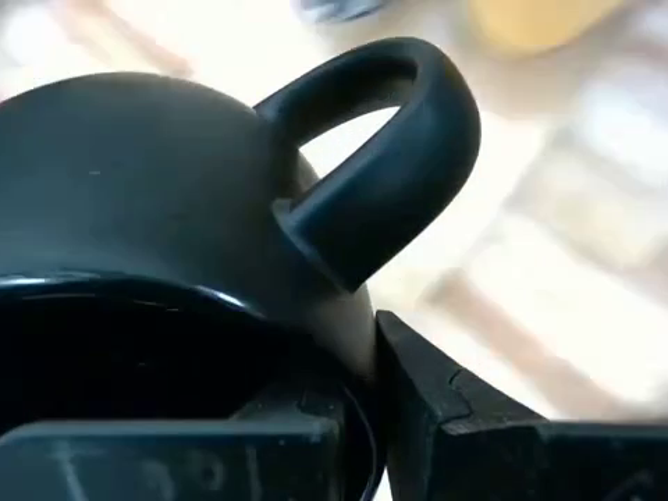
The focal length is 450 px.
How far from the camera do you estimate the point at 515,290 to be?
35.3 cm

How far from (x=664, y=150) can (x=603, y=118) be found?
48 millimetres

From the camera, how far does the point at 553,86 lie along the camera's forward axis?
34.4 centimetres

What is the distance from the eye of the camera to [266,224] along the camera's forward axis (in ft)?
0.261

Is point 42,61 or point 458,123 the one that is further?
point 42,61

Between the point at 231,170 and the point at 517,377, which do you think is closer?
the point at 231,170

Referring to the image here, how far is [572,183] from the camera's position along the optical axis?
1.130 ft

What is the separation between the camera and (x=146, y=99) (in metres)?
0.088

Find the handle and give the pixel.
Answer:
[388,132]

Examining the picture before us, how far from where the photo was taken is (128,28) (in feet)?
1.658

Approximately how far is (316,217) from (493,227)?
305 millimetres

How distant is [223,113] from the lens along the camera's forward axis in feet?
0.305

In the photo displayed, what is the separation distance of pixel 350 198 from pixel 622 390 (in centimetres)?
34.7

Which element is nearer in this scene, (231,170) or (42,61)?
(231,170)

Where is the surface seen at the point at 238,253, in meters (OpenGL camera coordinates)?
(-0.015, -0.001, -0.073)

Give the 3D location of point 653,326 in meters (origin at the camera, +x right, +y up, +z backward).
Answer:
(0.229, -0.055, -0.330)

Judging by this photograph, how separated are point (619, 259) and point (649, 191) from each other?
0.176 ft

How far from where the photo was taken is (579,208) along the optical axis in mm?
343
